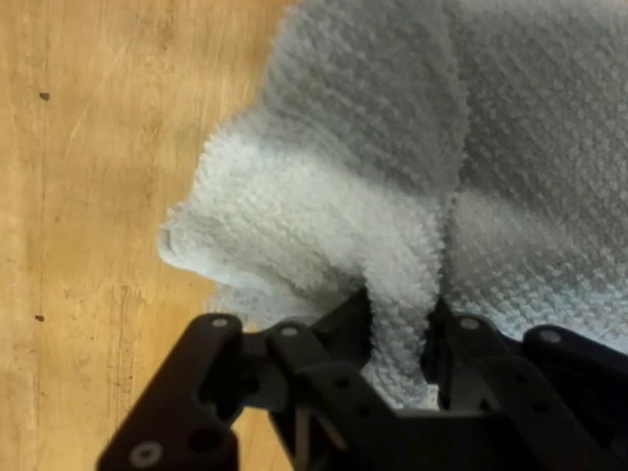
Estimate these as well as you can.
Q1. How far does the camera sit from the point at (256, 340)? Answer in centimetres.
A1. That's 11.9 cm.

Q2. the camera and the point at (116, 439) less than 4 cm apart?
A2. no

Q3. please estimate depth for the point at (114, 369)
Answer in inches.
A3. 13.6 in, roughly.

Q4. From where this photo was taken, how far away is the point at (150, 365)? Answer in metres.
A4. It's roughly 0.344 m from the lens.

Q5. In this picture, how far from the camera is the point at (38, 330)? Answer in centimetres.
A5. Its depth is about 33.9 cm.

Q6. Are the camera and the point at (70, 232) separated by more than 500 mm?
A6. no

